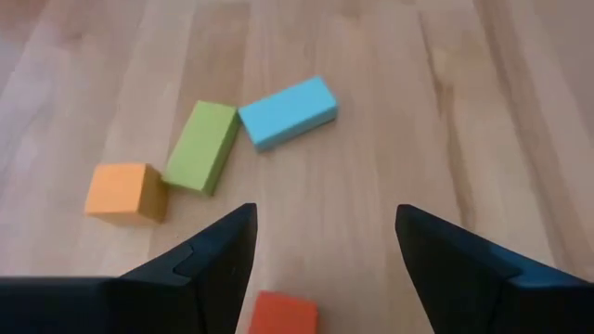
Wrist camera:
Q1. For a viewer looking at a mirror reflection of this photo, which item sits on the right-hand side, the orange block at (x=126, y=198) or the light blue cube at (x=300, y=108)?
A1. the orange block

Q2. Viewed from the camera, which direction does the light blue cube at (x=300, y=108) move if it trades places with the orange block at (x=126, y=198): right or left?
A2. left

